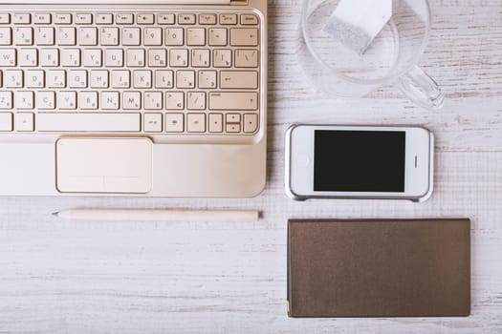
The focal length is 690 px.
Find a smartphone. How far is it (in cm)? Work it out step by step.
Location: (360, 162)
Edge pixels: (287, 160), (432, 164)
Apparent size = √((432 − 287)² + (164 − 160)²) = 145 px
Real size ≈ 12.1 cm
Depth = focal length × real size / apparent size = 690 × 12.1 / 145 = 57.6 cm
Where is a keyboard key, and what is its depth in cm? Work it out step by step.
Location: (89, 122)
Edge pixels: (37, 122), (140, 122)
Apparent size = 140 − 37 = 103 px
Real size ≈ 8.3 cm
Depth = focal length × real size / apparent size = 690 × 8.3 / 103 = 55.6 cm
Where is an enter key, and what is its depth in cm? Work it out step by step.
Location: (239, 79)
Edge pixels: (220, 79), (257, 79)
Apparent size = 257 − 220 = 37 px
Real size ≈ 3.0 cm
Depth = focal length × real size / apparent size = 690 × 3.0 / 37 = 55.9 cm
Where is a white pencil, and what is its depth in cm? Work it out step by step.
Location: (160, 215)
Edge pixels: (54, 213), (257, 217)
Apparent size = √((257 − 54)² + (217 − 213)²) = 203 px
Real size ≈ 16.9 cm
Depth = focal length × real size / apparent size = 690 × 16.9 / 203 = 57.4 cm
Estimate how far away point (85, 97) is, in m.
0.56
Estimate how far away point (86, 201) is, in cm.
58.5
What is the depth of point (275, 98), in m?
0.58
